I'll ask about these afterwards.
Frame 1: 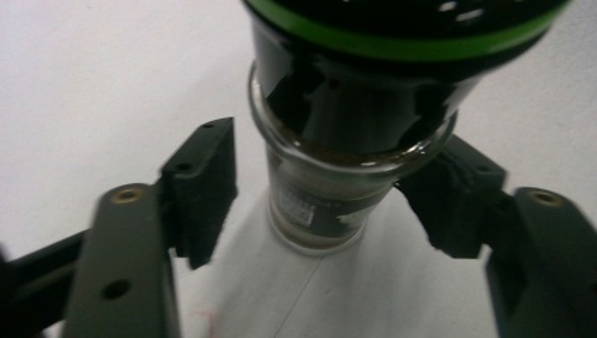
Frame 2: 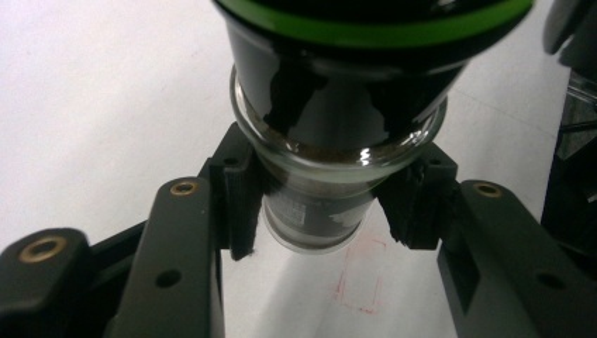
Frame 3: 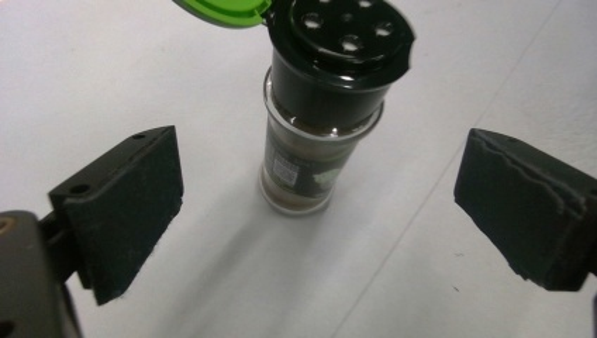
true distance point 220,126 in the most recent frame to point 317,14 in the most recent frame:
114 millimeters
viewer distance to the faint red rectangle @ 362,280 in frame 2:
188 millimeters
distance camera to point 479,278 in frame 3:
161 millimeters
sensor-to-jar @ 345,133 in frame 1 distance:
56 millimeters
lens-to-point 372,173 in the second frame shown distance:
63 millimeters
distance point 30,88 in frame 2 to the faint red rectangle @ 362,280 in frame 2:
273 millimeters
